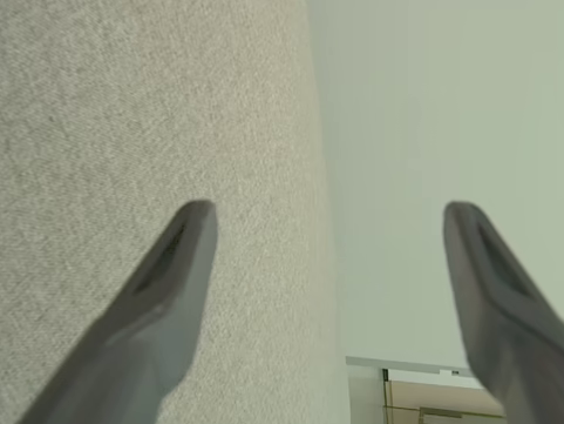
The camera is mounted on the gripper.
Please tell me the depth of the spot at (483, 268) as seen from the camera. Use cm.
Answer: 8.1 cm
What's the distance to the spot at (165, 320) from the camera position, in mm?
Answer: 79 mm
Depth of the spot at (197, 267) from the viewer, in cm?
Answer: 8.9 cm
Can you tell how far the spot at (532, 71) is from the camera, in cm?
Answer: 66.2 cm
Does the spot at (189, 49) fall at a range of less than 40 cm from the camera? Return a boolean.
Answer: true
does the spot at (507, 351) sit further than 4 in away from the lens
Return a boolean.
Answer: false
